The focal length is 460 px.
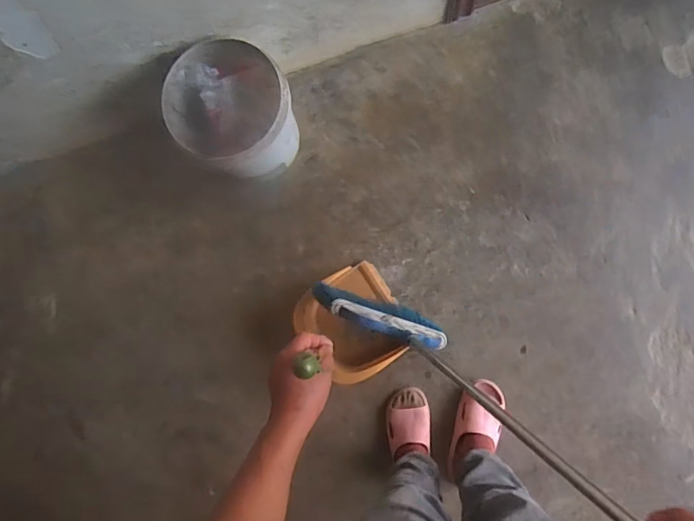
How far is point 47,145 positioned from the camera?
3.811 ft

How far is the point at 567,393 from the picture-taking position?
3.693ft

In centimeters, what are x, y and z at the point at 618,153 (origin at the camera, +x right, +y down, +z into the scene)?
(66.5, -26.2, 112.5)

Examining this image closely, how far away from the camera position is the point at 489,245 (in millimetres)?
1173

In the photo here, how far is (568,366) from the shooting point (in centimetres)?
113.1

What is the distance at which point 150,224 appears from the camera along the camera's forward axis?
123.9 cm

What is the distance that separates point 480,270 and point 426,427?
409 millimetres

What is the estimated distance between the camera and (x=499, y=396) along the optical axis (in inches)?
44.38

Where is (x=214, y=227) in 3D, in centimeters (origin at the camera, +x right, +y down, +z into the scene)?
(-35.7, -9.0, 123.1)

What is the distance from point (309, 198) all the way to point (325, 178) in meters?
0.067

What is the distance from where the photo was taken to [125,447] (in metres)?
1.180

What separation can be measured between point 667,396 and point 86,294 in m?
1.498

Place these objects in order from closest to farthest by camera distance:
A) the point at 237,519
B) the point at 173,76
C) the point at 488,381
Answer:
the point at 237,519, the point at 173,76, the point at 488,381

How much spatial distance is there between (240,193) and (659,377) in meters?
1.133

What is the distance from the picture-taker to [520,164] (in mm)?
1168

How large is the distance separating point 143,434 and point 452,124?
113.2 centimetres

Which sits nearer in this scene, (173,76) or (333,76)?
(173,76)

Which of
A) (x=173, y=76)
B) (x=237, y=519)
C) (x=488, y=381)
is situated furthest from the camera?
(x=488, y=381)

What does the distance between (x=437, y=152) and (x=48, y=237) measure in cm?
106.5

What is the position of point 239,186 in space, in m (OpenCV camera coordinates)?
(-0.279, -0.193, 1.191)

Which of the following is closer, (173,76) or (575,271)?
(173,76)

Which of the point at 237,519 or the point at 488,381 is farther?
the point at 488,381

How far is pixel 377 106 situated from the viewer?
3.941 ft
